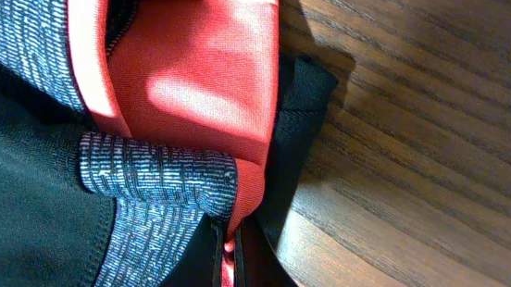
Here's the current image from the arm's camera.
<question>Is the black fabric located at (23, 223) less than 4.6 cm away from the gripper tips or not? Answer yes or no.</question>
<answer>No</answer>
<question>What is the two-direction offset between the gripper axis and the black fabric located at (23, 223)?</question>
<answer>Left 8.8 cm and down 2.2 cm</answer>
